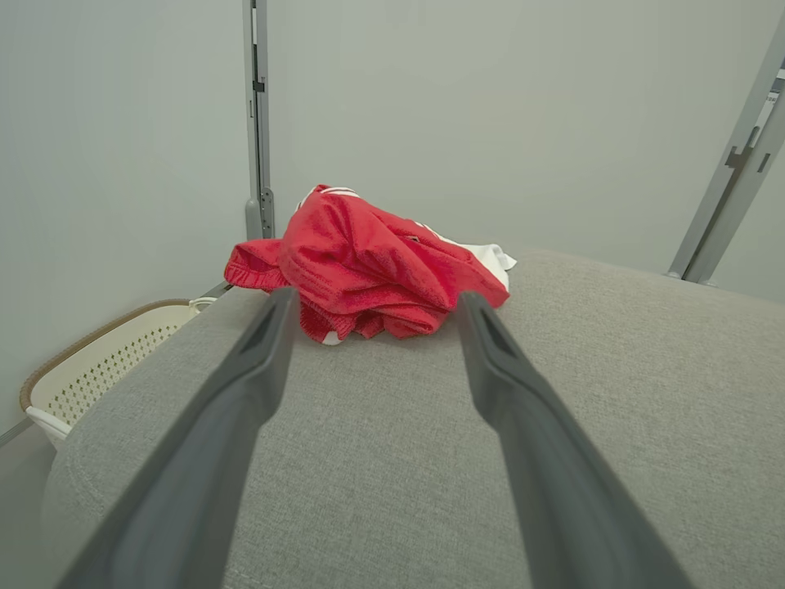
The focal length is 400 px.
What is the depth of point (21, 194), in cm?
47.7
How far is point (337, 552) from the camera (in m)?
0.21
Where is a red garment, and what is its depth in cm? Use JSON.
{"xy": [378, 275], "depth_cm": 31.0}
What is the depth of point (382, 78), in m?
0.86
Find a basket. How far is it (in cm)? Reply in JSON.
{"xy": [61, 389], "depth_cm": 53.8}
